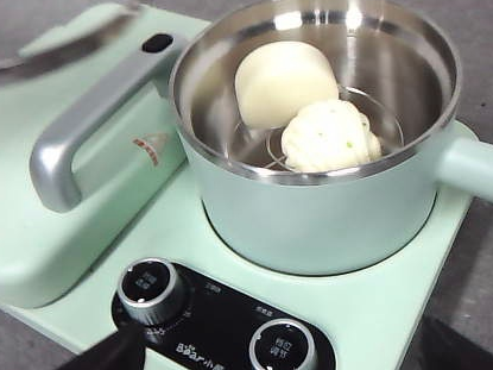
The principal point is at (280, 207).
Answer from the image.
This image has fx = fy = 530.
### Estimate where the smooth bun is relative to the camera in 3D, returning x, y, z in inches with axes x right, y down, z forward.
(0.1, -2.9, 12.5)

### Quick one: the small steamer relative to the gripper fingertips, in inches, axes x right, y down, z forward?
(0.8, -2.7, 6.6)

